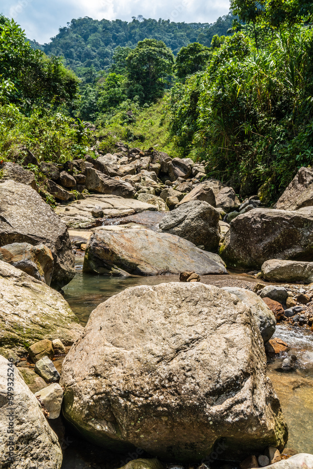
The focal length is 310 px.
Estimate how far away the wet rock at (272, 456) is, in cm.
194.1
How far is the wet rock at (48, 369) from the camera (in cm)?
236.9
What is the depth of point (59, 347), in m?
2.85
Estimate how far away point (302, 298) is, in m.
4.65
